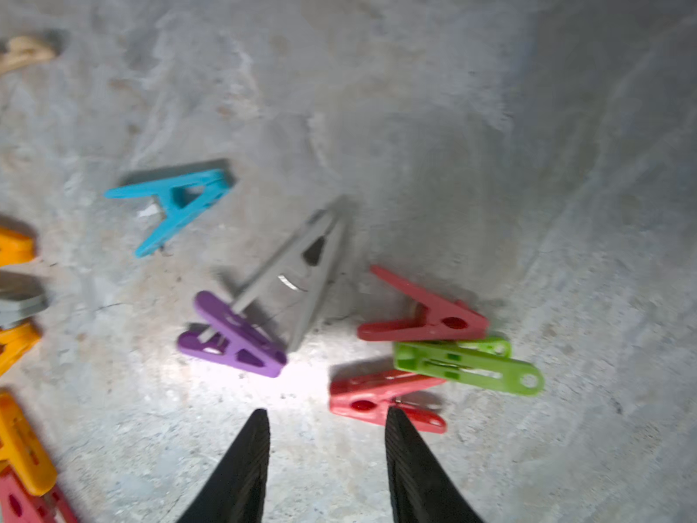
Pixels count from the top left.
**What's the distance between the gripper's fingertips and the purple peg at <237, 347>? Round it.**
5 cm

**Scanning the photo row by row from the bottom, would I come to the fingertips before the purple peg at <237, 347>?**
yes

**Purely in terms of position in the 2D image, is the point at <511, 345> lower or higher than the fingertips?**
higher

